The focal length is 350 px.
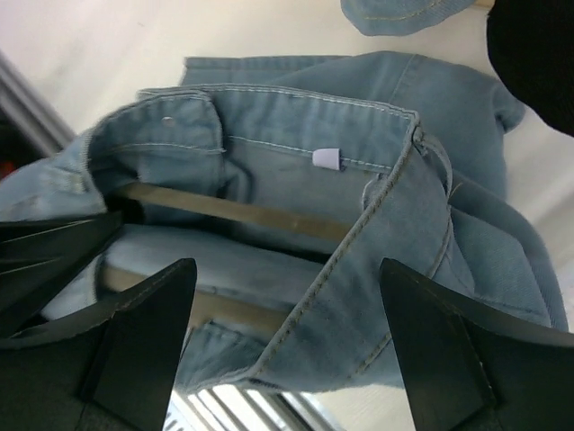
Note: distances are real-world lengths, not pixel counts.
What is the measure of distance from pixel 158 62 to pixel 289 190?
263 mm

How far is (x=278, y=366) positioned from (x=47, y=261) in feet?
0.435

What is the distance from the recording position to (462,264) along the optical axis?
168 mm

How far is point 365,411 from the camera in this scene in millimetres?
352

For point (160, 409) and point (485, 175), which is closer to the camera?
point (160, 409)

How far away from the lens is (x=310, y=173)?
249 mm

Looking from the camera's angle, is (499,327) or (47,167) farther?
(47,167)

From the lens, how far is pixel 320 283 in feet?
0.485

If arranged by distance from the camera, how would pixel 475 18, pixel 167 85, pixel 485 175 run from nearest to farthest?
1. pixel 485 175
2. pixel 475 18
3. pixel 167 85

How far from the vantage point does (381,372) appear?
157 mm

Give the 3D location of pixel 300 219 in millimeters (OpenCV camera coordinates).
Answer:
(8, 3, 201)

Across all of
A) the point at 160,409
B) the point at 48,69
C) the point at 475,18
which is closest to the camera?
the point at 160,409

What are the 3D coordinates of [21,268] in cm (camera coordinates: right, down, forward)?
(-13.5, 2.7, 17.8)

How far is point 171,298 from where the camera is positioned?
4.72 inches

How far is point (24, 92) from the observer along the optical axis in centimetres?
44.9

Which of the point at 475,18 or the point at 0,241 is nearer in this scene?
the point at 0,241

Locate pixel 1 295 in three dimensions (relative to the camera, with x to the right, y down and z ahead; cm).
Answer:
(-13.7, 3.9, 16.9)

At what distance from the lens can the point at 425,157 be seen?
0.571ft

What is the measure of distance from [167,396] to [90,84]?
1.402 ft

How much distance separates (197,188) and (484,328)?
20.2 centimetres

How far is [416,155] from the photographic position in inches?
6.63

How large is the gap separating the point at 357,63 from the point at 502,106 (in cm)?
13.2
